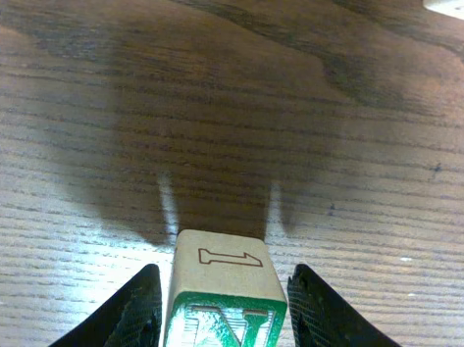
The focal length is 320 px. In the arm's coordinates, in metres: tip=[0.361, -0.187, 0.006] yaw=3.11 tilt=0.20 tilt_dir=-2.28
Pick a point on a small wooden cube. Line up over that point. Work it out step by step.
Small wooden cube: at (226, 312)
Going straight down, the gripper lands at: (219, 283)
Error right in the image ~ 0.000 m
Error up in the image ~ 0.007 m (measured parallel to the ground, though from here the point appears below the landing spot)
Image right, in the arm's axes = (cos(yaw), sin(yaw)) = (cos(3.11), sin(3.11)) = (-1.000, 0.032)
Image up, in the arm's axes = (-sin(yaw), cos(yaw)) = (-0.032, -1.000)
Move = error right * image right + error up * image up = 0.000 * (-1.000, 0.032) + 0.007 * (-0.032, -1.000) = (0.000, -0.007) m
Goal = tip + move = (0.361, -0.187) + (0.000, -0.007) = (0.361, -0.194) m
Distance to move = sqrt(0.000**2 + (-0.007)**2) = 0.007 m
Already lined up (within 0.02 m)? 0.007 < 0.02, so yes
